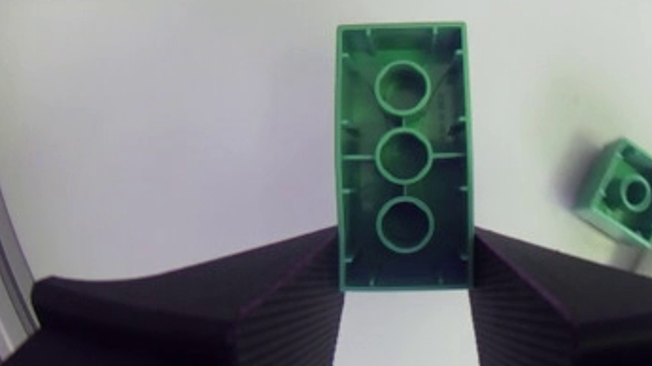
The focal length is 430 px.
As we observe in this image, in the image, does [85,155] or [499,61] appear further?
[85,155]

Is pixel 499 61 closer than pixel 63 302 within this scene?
No

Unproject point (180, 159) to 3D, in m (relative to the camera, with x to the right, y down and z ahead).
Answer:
(-0.065, -0.009, 0.183)

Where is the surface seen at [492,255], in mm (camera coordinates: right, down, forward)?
(34, 16, 84)

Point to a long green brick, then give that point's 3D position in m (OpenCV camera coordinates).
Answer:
(399, 129), at (0.018, -0.013, 0.103)

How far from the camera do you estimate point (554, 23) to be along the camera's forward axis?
15.9cm

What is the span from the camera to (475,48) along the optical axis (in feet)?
0.540

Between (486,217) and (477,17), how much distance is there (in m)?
0.085

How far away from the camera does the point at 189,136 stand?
18.3 cm

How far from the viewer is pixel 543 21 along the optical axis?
16.0cm

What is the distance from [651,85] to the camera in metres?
0.148

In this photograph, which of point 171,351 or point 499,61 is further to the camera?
point 499,61

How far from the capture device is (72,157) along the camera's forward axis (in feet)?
0.640

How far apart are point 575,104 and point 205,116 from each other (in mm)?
159

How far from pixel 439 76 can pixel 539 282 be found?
0.069 meters

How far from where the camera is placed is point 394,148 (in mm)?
111

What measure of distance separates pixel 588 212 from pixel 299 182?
0.112m

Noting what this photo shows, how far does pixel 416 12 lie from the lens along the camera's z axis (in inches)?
6.72
